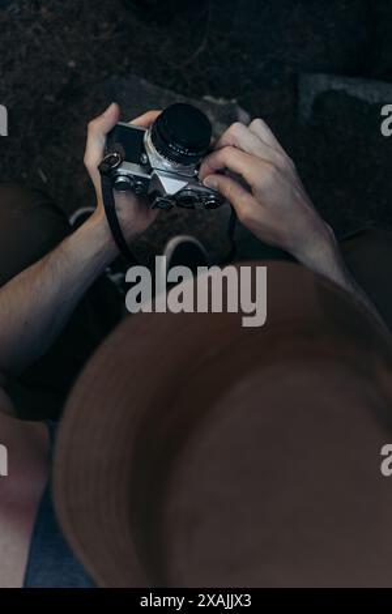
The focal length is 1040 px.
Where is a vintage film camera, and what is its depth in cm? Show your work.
Pixel: (158, 163)
Edge pixels: (105, 208), (209, 122)
Apparent size = sqrt((209 - 105)**2 + (208 - 122)**2) = 135 px
Real size ~ 14.1 cm
Distance = focal length * real size / apparent size = 1040 * 14.1 / 135 = 108.6 cm
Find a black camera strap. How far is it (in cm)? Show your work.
Pixel: (111, 205)
Edge pixels: (105, 157), (128, 263)
Apparent size = sqrt((128 - 105)**2 + (263 - 157)**2) = 108 px
Real size ~ 11.4 cm
Distance = focal length * real size / apparent size = 1040 * 11.4 / 108 = 109.8 cm
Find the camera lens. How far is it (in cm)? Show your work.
Pixel: (182, 133)
Edge pixels: (167, 107), (196, 162)
Apparent size = sqrt((196 - 167)**2 + (162 - 107)**2) = 62 px
Real size ~ 6.2 cm
Distance = focal length * real size / apparent size = 1040 * 6.2 / 62 = 104.0 cm
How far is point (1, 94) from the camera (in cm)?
142.5
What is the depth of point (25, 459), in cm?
106.9
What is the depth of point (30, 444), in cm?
107.4
